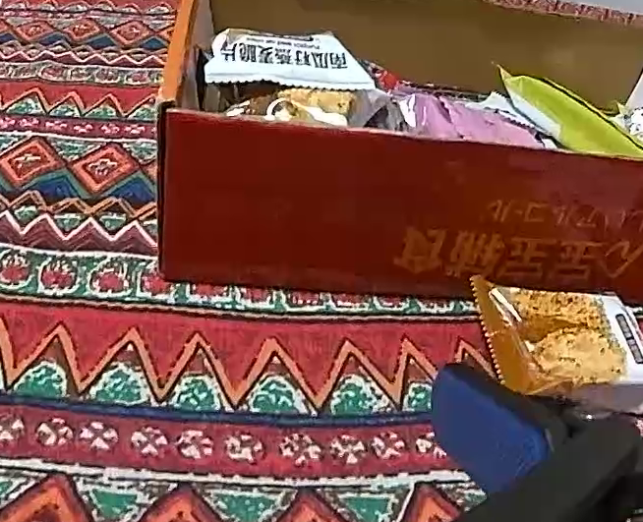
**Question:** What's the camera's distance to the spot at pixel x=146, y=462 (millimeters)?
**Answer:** 200 mm

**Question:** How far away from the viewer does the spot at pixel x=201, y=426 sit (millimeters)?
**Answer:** 215 mm

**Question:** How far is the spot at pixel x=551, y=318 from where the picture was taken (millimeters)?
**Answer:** 264 mm

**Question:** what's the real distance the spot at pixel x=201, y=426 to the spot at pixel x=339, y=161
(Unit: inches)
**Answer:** 3.8 in

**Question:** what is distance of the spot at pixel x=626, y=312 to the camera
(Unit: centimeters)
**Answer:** 26.6 cm

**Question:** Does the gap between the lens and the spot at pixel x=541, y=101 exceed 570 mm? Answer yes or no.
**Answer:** no

